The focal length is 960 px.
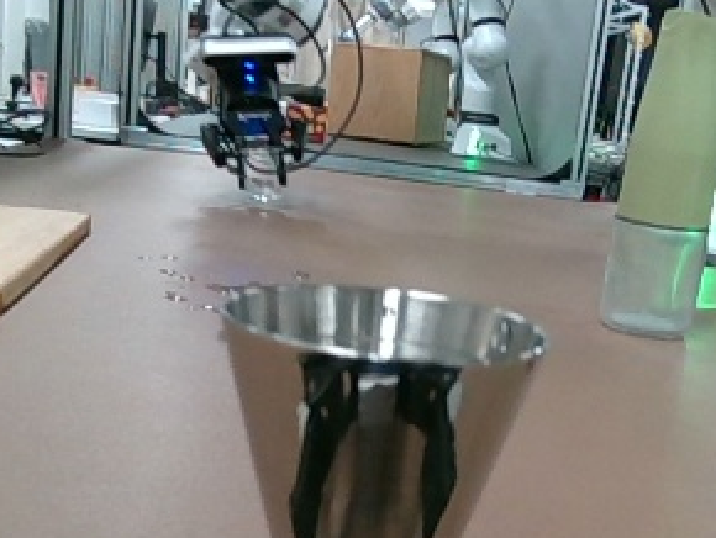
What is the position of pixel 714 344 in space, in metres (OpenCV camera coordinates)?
(0.265, 0.056, 0.692)

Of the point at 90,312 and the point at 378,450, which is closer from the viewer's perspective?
the point at 378,450

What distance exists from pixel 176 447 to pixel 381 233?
0.719 meters

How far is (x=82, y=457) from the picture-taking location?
1.209 ft

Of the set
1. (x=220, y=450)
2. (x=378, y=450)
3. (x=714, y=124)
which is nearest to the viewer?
(x=378, y=450)

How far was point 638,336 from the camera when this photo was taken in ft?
2.276

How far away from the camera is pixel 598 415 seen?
49.3cm

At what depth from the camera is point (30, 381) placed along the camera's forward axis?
449 mm

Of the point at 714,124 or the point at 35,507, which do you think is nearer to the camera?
the point at 35,507

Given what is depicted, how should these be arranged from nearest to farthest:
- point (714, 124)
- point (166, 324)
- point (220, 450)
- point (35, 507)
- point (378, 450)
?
point (378, 450)
point (35, 507)
point (220, 450)
point (166, 324)
point (714, 124)

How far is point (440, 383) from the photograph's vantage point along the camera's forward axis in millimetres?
115

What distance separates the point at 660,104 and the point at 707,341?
7.01 inches

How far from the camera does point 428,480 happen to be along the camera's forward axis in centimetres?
11.9

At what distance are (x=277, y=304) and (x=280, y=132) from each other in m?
1.038

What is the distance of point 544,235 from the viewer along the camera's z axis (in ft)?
4.086

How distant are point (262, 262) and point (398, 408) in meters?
0.715

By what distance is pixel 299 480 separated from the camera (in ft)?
0.394

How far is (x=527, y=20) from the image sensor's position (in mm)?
3190

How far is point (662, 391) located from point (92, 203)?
716 mm

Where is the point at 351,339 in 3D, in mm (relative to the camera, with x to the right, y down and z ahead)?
(-1, 11, 142)

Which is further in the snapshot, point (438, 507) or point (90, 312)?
point (90, 312)

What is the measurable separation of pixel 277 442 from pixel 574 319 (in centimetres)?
63.3

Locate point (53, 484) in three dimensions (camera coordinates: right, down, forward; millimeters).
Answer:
(-108, 77, 340)
